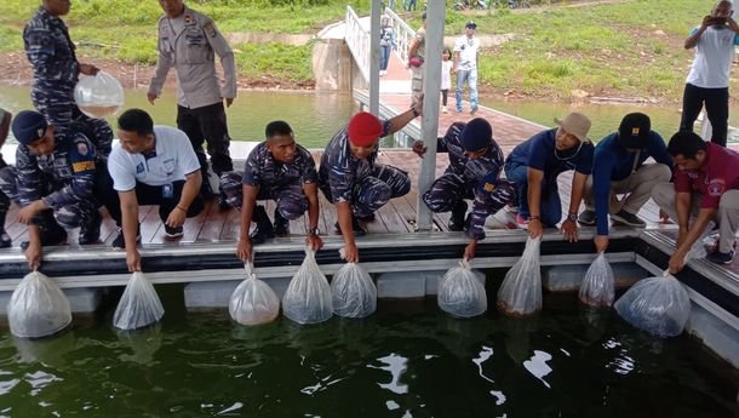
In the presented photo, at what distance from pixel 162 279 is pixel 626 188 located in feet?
10.6

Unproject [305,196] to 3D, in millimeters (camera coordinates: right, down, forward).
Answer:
(-409, -78, 3760)

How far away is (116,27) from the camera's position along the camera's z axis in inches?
926

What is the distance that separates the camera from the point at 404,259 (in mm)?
3916

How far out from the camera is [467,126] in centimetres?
361

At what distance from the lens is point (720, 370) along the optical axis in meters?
3.33

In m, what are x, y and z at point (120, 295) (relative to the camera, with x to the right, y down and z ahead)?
(-1.73, 0.60, 4.07)

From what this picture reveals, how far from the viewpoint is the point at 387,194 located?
3846 mm

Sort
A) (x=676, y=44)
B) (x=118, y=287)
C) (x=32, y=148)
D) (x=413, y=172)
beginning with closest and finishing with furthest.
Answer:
(x=32, y=148), (x=118, y=287), (x=413, y=172), (x=676, y=44)

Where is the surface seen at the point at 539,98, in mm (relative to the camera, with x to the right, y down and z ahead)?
(5087, -3295, 17453)

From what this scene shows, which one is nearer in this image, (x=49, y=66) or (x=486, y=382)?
(x=486, y=382)

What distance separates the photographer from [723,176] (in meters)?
3.37

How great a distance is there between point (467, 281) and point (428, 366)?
696mm

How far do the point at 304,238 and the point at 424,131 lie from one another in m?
1.06

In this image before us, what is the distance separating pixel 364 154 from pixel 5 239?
234 centimetres

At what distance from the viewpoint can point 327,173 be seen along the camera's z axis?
381 centimetres

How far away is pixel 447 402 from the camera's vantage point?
9.75ft

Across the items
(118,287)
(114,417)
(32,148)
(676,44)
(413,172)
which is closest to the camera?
(114,417)

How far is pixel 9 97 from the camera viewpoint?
49.6 ft

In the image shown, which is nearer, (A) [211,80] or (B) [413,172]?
(A) [211,80]

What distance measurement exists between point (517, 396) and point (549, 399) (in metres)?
0.16

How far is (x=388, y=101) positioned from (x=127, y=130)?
7471mm

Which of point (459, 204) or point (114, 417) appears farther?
point (459, 204)
